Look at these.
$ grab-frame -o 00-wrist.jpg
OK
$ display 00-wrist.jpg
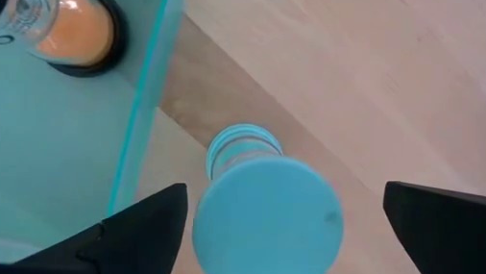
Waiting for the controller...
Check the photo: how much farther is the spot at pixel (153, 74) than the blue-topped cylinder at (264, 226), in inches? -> roughly 3.5 in
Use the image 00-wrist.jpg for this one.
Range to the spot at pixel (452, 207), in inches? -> roughly 2.8 in
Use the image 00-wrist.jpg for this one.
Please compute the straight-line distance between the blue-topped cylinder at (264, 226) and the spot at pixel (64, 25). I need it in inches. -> roughly 4.4 in
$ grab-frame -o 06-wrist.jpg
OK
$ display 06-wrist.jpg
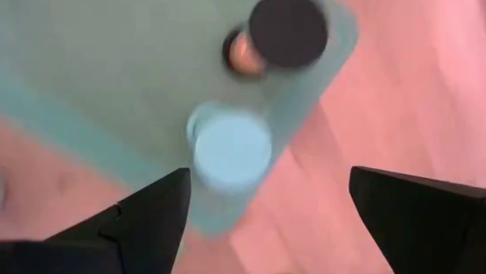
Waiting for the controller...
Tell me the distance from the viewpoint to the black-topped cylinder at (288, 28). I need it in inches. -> roughly 6.1 in
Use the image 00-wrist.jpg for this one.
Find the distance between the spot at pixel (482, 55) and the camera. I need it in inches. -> roughly 7.3 in
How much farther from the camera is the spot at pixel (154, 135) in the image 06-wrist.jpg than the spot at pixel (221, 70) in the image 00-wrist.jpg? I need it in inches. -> 2.7 in
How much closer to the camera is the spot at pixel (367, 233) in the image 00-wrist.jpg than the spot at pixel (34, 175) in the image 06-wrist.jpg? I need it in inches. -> 1.3 in
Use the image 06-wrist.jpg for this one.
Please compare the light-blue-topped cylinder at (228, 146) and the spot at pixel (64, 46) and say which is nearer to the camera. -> the light-blue-topped cylinder at (228, 146)
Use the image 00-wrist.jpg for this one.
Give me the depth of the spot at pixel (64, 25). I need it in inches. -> roughly 5.0 in
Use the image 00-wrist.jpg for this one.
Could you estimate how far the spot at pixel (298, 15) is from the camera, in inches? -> roughly 6.9 in
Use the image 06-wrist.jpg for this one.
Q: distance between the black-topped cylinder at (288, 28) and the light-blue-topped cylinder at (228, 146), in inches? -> roughly 2.8 in
